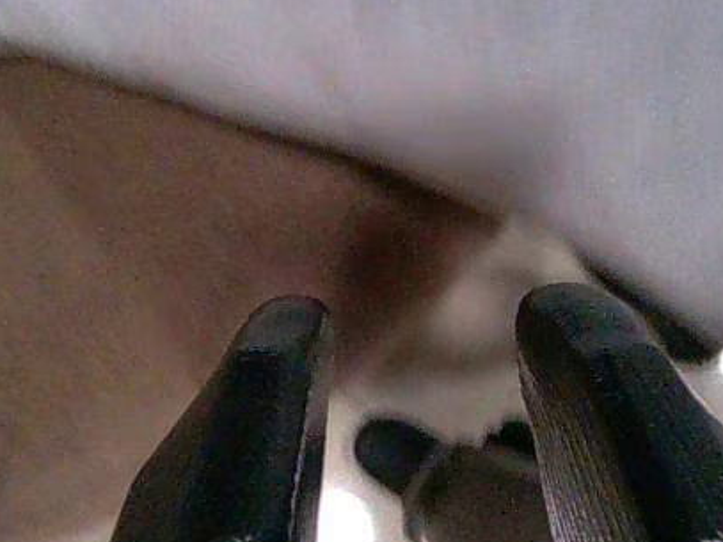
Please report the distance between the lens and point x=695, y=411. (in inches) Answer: 3 inches
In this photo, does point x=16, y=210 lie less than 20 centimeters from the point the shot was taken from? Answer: No
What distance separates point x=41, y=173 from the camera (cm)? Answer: 29 centimeters
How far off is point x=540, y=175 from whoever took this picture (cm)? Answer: 16 centimeters
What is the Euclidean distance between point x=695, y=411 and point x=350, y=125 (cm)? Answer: 15 centimeters
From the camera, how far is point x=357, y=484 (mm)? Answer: 668 millimeters
